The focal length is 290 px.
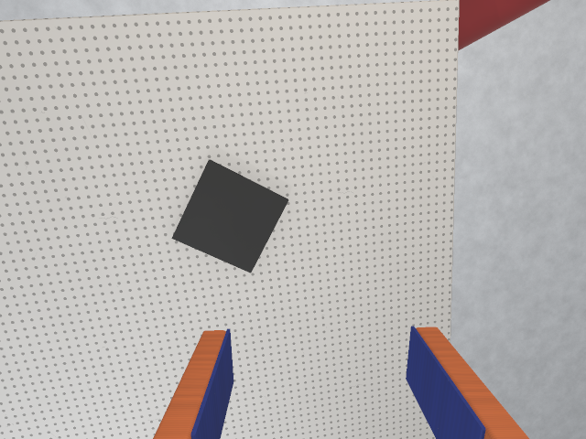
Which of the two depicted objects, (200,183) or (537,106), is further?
(537,106)

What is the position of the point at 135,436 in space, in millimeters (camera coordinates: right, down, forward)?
(-200, 276, 368)

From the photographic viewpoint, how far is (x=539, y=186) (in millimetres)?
1190

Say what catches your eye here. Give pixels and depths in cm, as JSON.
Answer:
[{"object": "tile", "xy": [230, 217], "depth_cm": 31.7}]

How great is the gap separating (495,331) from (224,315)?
1.44 meters

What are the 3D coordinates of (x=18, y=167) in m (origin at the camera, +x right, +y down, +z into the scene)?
(-0.276, -0.052, 0.292)

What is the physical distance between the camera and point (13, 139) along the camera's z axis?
0.29 m

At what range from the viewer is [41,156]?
29.3 centimetres

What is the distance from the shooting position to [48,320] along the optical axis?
1.071 ft

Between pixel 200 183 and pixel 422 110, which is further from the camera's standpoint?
pixel 422 110

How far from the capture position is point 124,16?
27.6 cm

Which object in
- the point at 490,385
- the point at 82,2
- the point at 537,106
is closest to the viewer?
the point at 82,2

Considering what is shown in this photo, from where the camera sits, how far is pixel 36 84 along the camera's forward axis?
28.0cm

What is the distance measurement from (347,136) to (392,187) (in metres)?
0.08

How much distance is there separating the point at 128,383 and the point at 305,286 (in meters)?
0.24

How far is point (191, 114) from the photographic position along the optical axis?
0.986ft

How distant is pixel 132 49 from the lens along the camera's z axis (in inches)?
11.13

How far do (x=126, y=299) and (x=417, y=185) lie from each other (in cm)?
36.2
